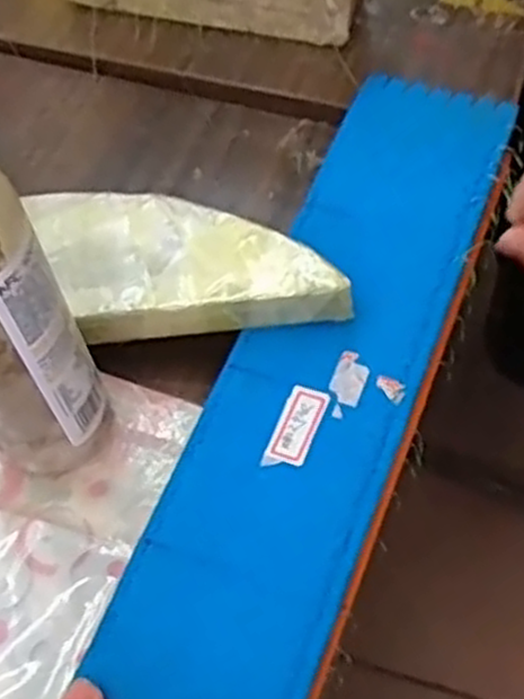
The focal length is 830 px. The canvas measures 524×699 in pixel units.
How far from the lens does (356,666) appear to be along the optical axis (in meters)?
1.004

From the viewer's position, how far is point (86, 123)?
471mm

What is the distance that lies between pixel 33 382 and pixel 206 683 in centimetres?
12.4

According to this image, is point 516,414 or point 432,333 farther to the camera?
point 516,414

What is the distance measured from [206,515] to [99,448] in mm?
68

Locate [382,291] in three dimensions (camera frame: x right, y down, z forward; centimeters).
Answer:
(5.3, -2.4, 36.4)

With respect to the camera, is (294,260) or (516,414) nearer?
(294,260)

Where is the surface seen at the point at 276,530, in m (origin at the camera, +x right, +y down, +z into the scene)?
(0.006, 0.070, 0.311)

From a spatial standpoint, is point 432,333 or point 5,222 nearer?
point 5,222

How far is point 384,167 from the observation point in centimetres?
40.5

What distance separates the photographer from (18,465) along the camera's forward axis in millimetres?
358

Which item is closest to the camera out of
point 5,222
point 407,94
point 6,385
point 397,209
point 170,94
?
point 5,222

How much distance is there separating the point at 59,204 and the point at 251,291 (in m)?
0.109

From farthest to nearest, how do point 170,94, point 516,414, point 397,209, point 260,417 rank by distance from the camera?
point 516,414 > point 170,94 > point 397,209 > point 260,417

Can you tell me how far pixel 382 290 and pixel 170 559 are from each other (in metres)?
0.147

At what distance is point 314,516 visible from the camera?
312mm

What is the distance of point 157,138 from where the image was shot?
1.515 ft

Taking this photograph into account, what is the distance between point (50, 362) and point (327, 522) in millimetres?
117

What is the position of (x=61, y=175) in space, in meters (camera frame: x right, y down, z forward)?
(-0.102, -0.087, 0.453)

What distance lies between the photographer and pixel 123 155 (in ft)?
1.500

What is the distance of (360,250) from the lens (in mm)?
378

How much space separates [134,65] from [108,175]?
7.2 cm

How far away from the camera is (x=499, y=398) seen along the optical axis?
1.014 metres
